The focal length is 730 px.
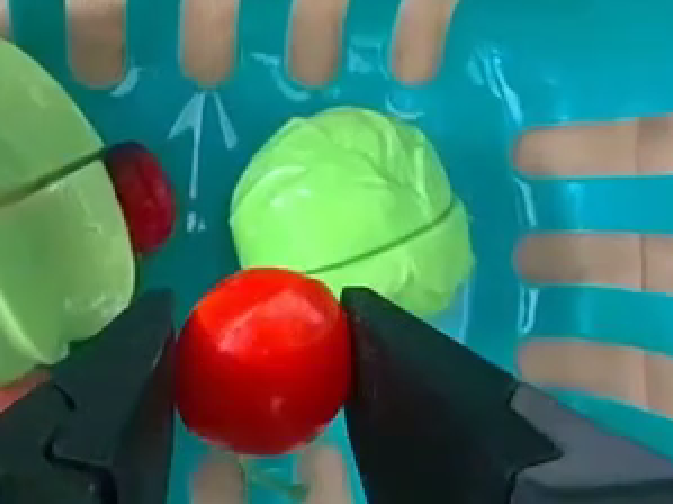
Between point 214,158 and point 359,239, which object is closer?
point 359,239

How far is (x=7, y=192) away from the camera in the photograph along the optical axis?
0.123 m

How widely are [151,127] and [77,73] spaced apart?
0.070 feet

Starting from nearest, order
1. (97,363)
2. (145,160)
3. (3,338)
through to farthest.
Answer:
(97,363) < (3,338) < (145,160)

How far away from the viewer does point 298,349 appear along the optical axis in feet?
0.319

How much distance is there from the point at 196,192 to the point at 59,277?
48 millimetres

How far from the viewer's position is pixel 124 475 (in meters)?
0.064

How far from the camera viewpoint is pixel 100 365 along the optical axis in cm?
7.6

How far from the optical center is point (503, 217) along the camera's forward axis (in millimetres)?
193

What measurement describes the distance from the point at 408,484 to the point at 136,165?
0.310 feet

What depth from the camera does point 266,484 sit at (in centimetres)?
17.9

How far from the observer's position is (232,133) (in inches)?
6.78

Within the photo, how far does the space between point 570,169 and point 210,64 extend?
0.306 ft

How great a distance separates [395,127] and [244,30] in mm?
46

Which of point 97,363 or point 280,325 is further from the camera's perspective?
point 280,325

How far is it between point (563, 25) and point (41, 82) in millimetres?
115

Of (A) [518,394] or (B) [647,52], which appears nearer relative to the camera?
(A) [518,394]

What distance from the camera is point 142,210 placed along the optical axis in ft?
0.494

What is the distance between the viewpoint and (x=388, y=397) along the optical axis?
87 mm

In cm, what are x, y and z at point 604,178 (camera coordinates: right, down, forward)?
(6.3, -1.8, 18.9)

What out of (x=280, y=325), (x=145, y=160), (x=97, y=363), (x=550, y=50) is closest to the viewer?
(x=97, y=363)

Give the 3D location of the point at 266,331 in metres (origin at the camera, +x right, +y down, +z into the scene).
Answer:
(-0.009, 0.010, 0.096)

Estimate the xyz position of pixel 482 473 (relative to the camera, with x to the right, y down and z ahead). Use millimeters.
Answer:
(12, 19, 68)
